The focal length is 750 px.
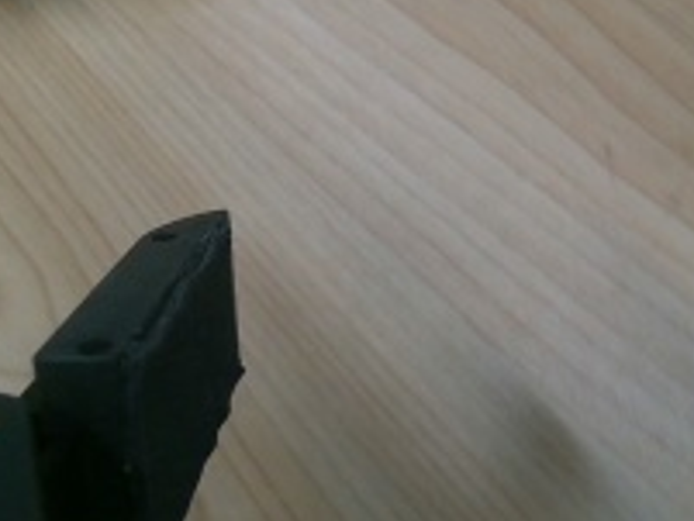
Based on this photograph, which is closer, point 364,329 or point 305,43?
point 364,329

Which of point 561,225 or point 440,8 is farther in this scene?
point 440,8

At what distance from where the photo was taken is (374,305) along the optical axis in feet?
0.43

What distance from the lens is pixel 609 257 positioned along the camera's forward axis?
0.14 meters

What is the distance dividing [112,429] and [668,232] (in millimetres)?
110

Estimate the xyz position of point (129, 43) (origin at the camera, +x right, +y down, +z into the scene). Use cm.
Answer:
(-4.3, -4.4, 15.2)

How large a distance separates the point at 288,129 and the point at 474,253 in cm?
4.3

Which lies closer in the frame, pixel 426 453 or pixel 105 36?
pixel 426 453

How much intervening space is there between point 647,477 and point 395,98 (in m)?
0.08

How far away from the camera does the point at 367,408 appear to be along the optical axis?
12.4 centimetres

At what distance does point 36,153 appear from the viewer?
0.14 meters

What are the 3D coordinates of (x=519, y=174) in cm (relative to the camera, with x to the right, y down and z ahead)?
(3.4, -1.7, 14.3)

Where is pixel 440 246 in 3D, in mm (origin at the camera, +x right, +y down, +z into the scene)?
(17, -3, 136)

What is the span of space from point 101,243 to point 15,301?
1.6 cm

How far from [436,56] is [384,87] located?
14 millimetres

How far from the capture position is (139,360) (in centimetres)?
6.7

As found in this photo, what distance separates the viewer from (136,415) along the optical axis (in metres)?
0.07

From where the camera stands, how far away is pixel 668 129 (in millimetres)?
149

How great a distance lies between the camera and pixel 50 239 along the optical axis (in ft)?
0.44

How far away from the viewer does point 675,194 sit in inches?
5.62

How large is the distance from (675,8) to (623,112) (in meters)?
0.04
